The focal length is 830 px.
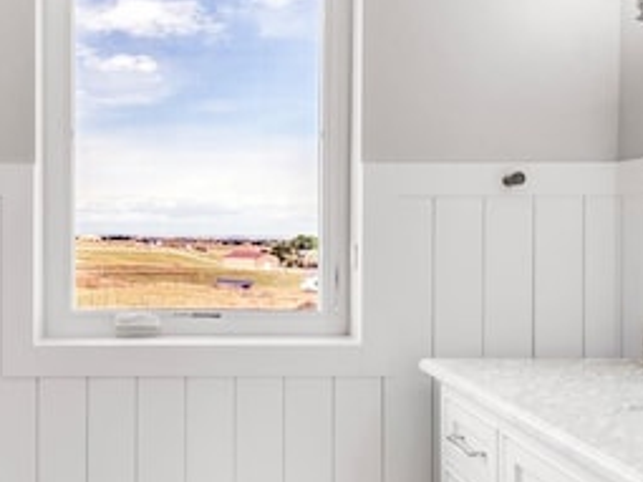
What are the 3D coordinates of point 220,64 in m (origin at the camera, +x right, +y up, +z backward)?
(-0.28, 0.48, -2.27)

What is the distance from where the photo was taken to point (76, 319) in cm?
219

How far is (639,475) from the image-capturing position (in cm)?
121

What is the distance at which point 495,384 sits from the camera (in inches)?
73.0

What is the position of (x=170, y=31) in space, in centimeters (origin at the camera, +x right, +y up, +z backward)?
(-42, 57, -224)

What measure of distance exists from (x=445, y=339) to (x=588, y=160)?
0.60 m

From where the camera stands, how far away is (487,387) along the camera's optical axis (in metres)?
1.82

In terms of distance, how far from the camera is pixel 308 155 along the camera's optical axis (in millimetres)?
2321

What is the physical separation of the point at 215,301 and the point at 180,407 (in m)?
0.32

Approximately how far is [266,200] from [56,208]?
0.58 m

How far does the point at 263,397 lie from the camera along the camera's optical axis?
2168 mm

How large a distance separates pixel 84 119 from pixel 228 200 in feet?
1.49

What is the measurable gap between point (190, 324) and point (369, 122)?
2.36 ft

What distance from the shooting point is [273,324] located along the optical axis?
7.51ft

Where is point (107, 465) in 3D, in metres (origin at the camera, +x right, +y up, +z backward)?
(-0.56, -0.59, -2.08)

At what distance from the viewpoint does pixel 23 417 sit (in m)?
2.05

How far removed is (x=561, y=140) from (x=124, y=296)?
1.23 meters

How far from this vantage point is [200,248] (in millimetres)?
2277
